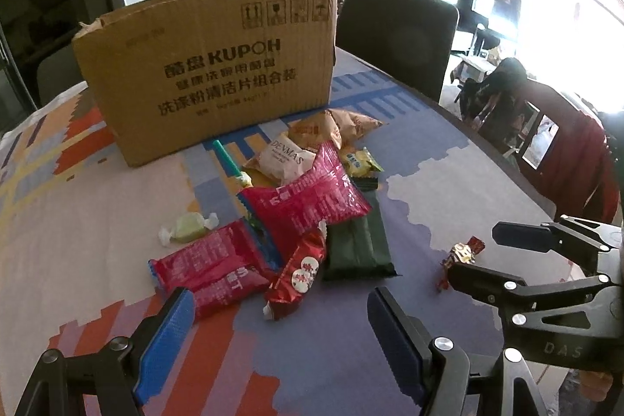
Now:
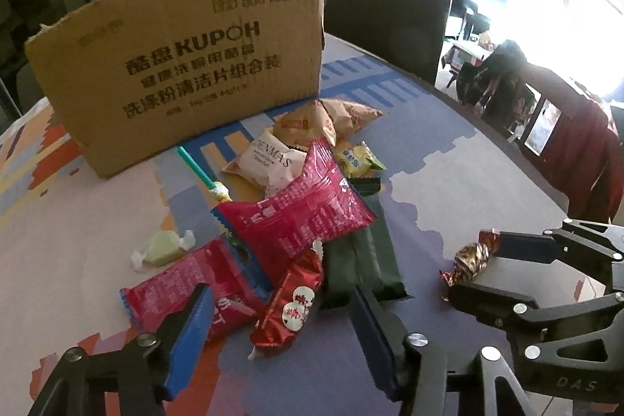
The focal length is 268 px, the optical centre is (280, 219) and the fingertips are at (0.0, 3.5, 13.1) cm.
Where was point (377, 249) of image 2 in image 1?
[372, 235]
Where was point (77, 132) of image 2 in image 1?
[113, 124]
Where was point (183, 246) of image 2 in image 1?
[207, 226]
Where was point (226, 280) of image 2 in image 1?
[244, 253]
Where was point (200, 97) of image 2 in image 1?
[226, 102]
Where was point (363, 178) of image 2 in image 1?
[363, 177]
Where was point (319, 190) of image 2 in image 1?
[325, 181]
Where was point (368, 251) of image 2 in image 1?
[364, 236]
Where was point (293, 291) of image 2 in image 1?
[301, 260]
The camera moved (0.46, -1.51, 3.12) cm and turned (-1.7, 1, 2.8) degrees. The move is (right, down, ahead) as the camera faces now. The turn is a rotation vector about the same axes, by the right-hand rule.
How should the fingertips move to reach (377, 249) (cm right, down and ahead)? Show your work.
Same point in image 1: (372, 235)
Lens distortion: too large to triangulate
Depth by eye: about 14.6 cm
Right of the camera: about 5.5 cm
Down from the camera: about 1.7 cm
Offset = (right, down, depth) - fingertips = (5.5, 1.7, 14.6) - (0.0, 3.5, 13.1) = (5.5, -1.8, 1.5) cm
Between the fingers? no
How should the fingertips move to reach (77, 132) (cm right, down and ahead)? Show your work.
Same point in image 1: (113, 124)
Lens distortion: too large to triangulate
Depth by eye: about 15.6 cm
Right of the camera: about -15.9 cm
Down from the camera: about -6.9 cm
Offset = (right, down, depth) - fingertips = (-15.9, -6.9, 15.6) - (0.0, 3.5, 13.1) = (-15.9, -10.4, 2.5) cm
Between the fingers? no
